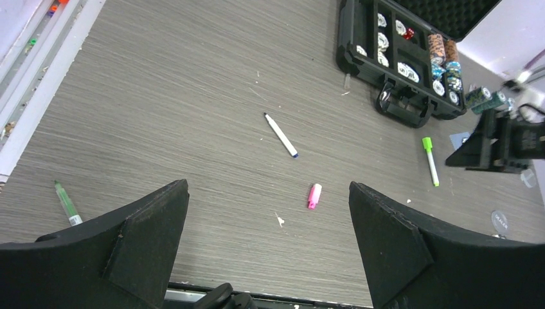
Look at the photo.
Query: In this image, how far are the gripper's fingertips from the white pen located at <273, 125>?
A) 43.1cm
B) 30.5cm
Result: B)
